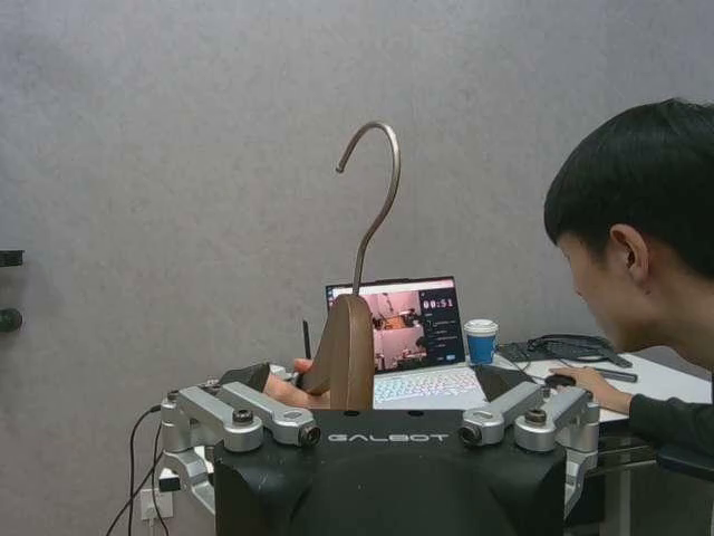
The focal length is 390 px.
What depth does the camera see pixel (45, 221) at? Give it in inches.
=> 37.5 in
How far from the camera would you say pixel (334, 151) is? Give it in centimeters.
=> 108.3 cm
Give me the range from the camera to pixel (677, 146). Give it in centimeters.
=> 31.6 cm
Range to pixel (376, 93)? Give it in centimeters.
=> 110.8 cm
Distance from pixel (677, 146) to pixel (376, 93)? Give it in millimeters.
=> 898 mm
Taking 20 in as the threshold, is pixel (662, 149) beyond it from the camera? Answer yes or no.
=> no
